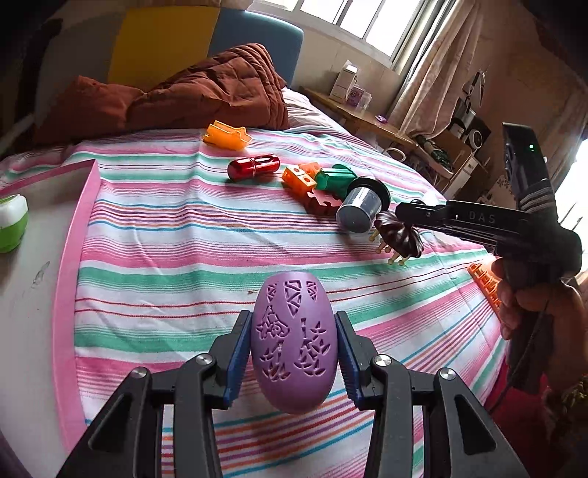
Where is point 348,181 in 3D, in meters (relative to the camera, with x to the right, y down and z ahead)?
(0.076, -0.101, 0.281)

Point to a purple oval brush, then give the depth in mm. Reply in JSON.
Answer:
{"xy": [294, 346], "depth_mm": 88}

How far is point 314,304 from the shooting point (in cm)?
10.1

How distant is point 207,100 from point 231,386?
1.252 feet

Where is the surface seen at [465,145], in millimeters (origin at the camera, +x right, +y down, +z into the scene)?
(1555, -1005, 1389)

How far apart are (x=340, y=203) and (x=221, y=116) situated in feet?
0.825

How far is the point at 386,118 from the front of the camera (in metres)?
1.326

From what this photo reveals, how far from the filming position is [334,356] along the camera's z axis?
91mm

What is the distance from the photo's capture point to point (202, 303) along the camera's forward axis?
0.458ft

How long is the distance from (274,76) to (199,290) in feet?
1.704

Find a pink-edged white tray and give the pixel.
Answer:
(83, 228)

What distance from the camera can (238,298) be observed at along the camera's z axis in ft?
0.501

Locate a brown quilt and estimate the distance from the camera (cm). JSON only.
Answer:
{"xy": [206, 96], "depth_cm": 27.5}

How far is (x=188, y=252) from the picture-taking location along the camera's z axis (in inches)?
6.32

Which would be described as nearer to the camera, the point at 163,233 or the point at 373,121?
the point at 163,233

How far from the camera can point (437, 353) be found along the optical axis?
173 mm

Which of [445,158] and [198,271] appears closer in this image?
[198,271]

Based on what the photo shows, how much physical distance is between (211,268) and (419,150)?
1724 millimetres

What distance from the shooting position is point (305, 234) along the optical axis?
225mm

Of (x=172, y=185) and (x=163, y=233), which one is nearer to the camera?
(x=163, y=233)
